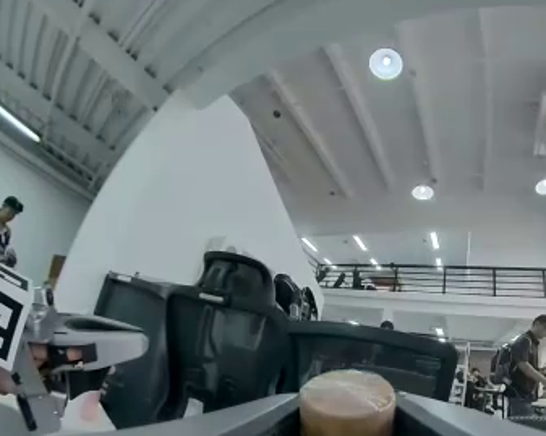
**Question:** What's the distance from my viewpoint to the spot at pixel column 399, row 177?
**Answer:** The camera is 622.3 cm from the spot at pixel column 399, row 177.

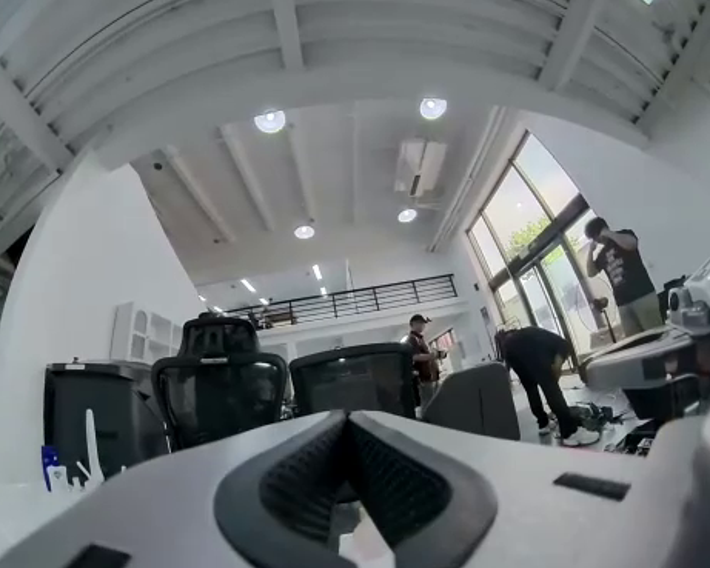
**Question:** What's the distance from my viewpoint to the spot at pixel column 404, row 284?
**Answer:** The camera is 707.0 cm from the spot at pixel column 404, row 284.

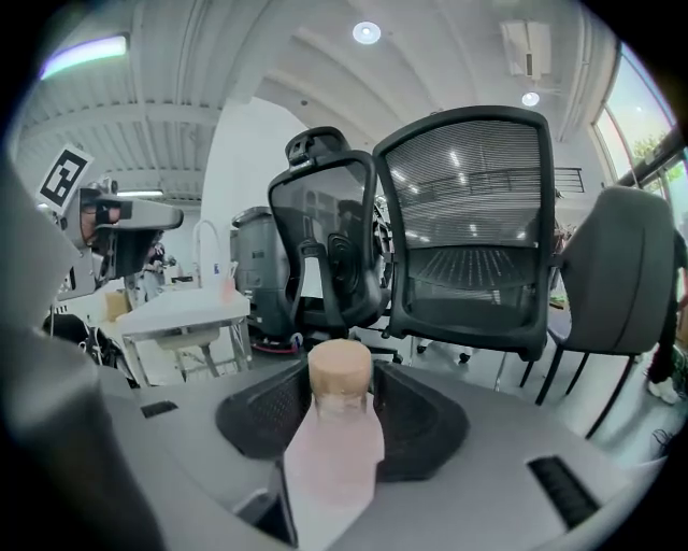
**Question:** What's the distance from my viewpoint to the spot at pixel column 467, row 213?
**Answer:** The camera is 34.8 cm from the spot at pixel column 467, row 213.

